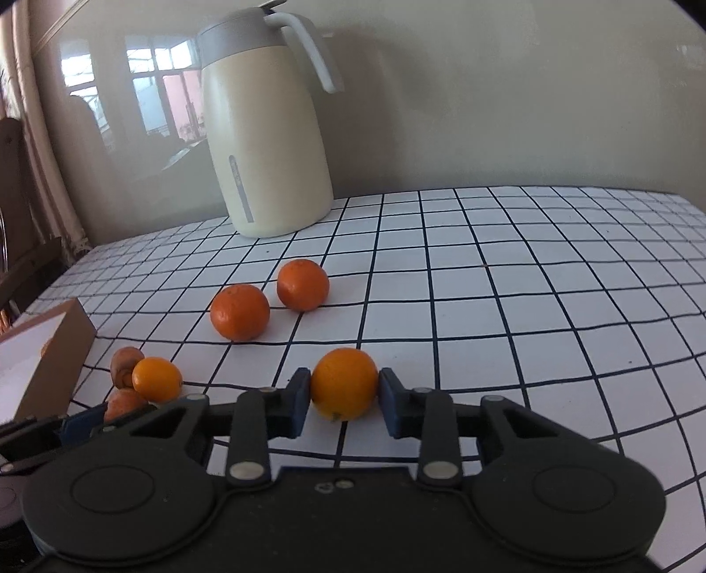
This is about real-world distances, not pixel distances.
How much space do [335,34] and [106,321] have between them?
0.449 m

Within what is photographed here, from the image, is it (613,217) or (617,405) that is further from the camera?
(613,217)

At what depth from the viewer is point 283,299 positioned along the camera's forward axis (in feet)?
0.758

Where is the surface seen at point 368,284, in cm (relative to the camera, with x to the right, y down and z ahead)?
(1.7, -1.1, 25.5)

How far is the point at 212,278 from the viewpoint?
0.314 metres

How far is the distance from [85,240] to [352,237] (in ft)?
2.169

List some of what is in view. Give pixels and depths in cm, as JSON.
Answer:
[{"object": "cream jug", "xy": [269, 146], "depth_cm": 30.8}, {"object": "orange", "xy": [344, 382], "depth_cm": 12.7}]

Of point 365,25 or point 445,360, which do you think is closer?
point 445,360

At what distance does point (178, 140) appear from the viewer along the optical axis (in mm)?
443

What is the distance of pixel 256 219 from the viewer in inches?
13.70

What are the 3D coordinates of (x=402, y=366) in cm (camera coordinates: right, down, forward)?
(3.2, 3.8, 18.2)

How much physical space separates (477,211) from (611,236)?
0.153 m

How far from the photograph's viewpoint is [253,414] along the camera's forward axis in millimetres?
79

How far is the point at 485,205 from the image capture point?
34.2 cm

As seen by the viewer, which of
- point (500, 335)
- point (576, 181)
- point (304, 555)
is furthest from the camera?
point (576, 181)

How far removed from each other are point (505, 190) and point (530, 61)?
19.5 cm

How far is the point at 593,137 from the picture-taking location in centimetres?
33.3

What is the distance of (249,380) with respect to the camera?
0.632ft
